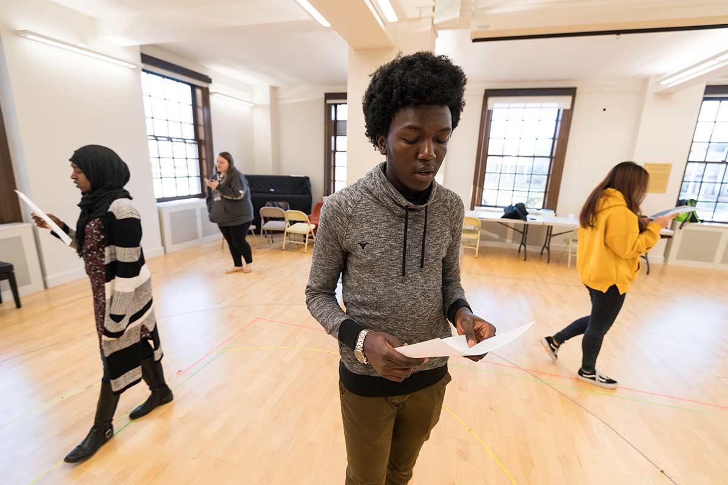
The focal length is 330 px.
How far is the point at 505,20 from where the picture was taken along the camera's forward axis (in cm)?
297

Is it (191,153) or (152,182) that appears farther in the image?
(191,153)

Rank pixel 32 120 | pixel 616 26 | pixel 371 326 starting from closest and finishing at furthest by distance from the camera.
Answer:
pixel 371 326 → pixel 616 26 → pixel 32 120

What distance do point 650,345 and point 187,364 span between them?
4.02 meters

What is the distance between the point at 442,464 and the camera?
174cm

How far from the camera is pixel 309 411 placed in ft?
6.85

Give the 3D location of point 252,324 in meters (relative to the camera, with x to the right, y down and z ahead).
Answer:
(-1.07, 0.78, 3.20)

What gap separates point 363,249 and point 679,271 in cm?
709

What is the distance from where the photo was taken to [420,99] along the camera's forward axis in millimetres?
798

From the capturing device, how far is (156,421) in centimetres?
196

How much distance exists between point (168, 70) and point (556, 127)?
6.89m

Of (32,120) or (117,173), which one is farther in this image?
(32,120)

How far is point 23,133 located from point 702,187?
9985mm

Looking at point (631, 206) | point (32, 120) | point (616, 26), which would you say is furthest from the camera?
point (32, 120)

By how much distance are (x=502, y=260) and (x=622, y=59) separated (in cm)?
340

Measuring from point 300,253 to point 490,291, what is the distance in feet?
10.5

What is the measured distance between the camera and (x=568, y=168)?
252 inches

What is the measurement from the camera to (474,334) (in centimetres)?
88

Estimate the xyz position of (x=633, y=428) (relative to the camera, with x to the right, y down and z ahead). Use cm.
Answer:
(164, 113, 203)

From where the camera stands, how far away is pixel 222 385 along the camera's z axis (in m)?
2.29

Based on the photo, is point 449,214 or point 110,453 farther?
point 110,453

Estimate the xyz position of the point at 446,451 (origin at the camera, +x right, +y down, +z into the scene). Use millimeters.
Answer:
(452, 1141, 1819)

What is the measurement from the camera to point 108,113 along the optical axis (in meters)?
4.39
